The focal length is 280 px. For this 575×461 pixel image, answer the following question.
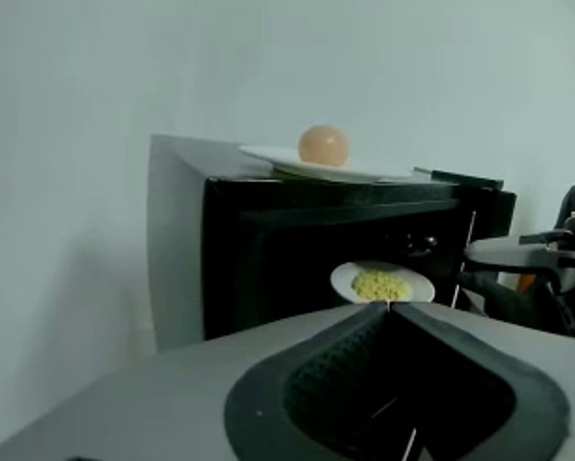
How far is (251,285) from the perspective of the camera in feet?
0.661

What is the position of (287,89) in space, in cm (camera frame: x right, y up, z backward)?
(-1.9, 43.9, -83.6)

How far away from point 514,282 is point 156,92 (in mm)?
1830

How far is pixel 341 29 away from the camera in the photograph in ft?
2.550

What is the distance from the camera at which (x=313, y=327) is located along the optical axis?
0.102 m

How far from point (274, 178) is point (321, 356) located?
0.425ft

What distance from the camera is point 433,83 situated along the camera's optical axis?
2.832 ft

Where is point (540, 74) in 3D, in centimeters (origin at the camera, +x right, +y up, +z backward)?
(120.2, 73.9, -85.9)

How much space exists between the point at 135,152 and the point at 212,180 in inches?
31.83

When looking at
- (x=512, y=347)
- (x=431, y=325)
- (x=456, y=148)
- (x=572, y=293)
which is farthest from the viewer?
(x=456, y=148)

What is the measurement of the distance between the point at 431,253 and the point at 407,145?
678 millimetres

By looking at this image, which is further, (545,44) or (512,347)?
(545,44)

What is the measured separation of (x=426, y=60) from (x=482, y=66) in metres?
0.299

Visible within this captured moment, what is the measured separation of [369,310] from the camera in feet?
0.346

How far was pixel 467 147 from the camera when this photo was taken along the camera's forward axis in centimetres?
96.7

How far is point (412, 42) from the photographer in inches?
31.60

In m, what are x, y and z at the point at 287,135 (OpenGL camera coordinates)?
(-0.010, 0.298, -0.887)

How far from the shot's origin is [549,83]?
87.7 cm

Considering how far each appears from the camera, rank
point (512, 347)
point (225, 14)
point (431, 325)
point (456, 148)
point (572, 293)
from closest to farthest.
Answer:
point (512, 347) < point (431, 325) < point (572, 293) < point (225, 14) < point (456, 148)

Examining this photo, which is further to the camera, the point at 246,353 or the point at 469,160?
the point at 469,160

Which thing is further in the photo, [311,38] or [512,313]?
[311,38]

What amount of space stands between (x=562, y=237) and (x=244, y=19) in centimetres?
95.6

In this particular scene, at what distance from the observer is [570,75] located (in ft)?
2.824
